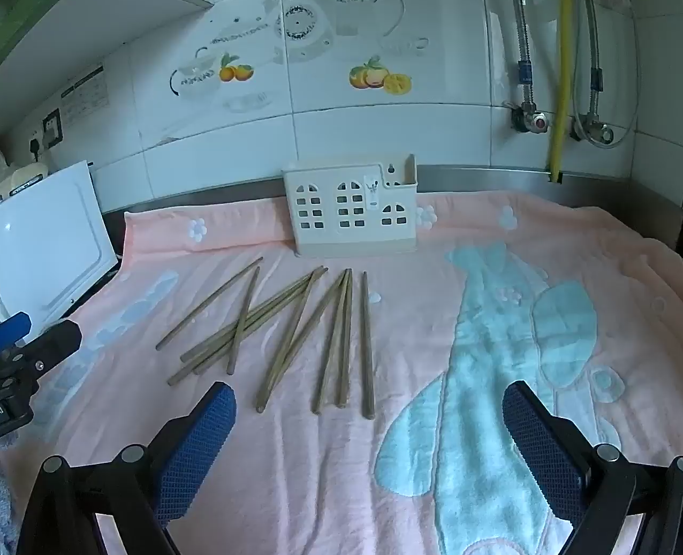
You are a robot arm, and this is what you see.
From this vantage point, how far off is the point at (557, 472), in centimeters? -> It's 5.7 cm away.
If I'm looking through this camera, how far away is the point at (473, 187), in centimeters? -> Somewhere near 50.1 cm.
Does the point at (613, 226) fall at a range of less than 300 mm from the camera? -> no
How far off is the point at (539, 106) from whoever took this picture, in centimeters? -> The point at (539, 106) sits about 43.0 cm away.
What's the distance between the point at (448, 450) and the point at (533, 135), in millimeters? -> That's roughly 520 mm.
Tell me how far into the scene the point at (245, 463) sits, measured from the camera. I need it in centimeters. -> It's about 22.1 cm away.
